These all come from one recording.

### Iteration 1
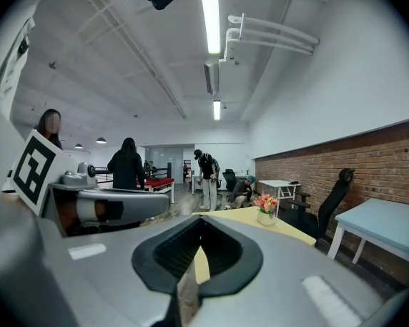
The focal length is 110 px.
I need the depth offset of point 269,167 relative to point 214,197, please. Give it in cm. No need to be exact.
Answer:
55
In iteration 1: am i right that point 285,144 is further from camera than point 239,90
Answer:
no
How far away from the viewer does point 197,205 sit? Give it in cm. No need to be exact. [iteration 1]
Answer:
300

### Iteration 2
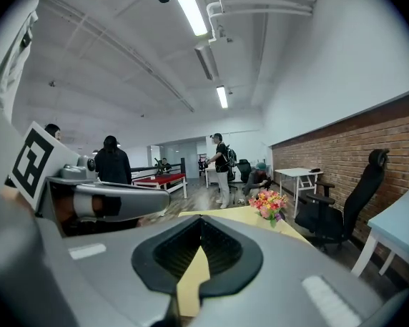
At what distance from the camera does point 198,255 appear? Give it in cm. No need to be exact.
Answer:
35
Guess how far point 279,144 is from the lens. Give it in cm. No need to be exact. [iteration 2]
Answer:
301
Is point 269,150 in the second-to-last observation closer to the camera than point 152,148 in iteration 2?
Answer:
yes
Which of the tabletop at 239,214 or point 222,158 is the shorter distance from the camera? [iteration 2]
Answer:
tabletop at 239,214
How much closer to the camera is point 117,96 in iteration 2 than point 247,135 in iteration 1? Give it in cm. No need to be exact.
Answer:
177
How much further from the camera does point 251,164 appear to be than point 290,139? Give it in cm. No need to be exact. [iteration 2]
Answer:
192
